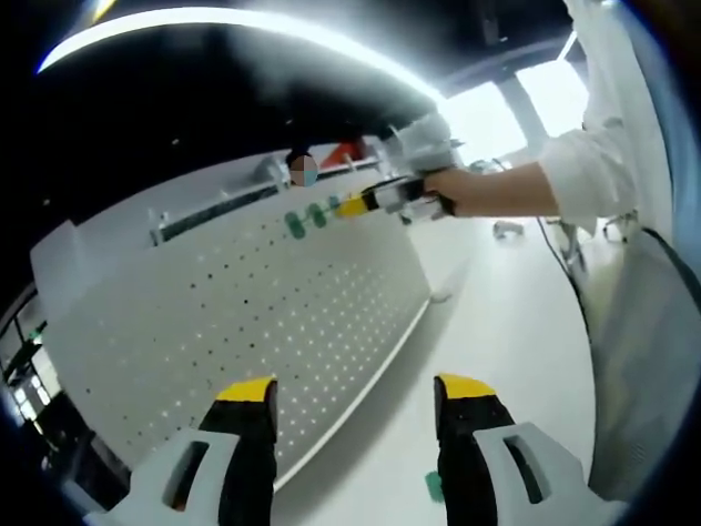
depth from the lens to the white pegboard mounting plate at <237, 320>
Close to 26.8 centimetres.
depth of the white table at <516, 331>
Close to 32.8 centimetres.
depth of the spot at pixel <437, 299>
Close to 58.7 centimetres.
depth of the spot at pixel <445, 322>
Close to 47.8 centimetres.
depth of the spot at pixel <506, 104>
Close to 309.6 centimetres.
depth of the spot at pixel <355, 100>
Close to 308.4 centimetres.
